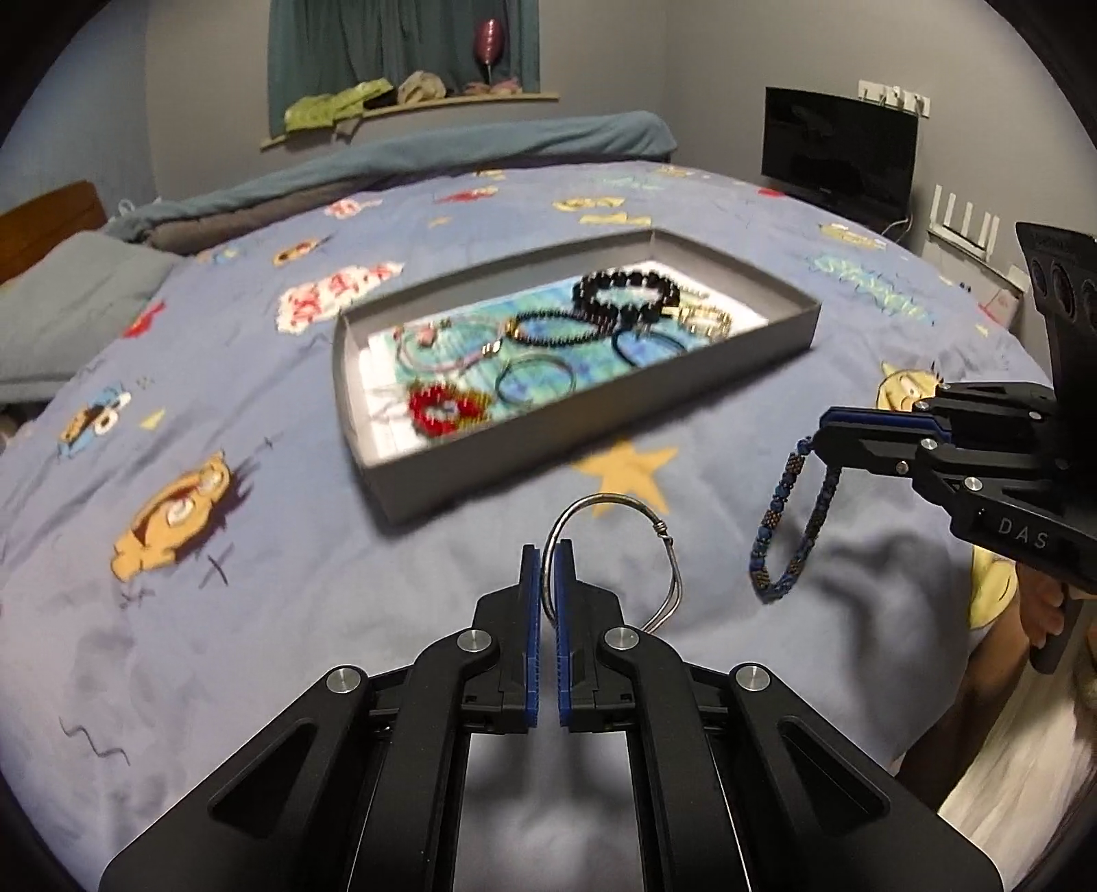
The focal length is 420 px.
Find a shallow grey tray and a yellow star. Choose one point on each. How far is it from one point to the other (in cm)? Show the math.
Shallow grey tray: at (692, 383), depth ≈ 20.9 cm
Yellow star: at (627, 466), depth ≈ 19.2 cm
Offset in the image plane ≈ 5.7 cm
Depth offset = 20.9 − 19.2 = 1.7 cm
Distance = √(offset in the image plane² + depth offset²) = √(5.7² + 1.7²) = 5.9 cm
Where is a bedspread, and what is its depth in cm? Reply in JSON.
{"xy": [225, 617], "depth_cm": 12.9}
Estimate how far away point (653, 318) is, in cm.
28.4
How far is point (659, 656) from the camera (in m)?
0.07
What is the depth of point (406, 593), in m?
0.15
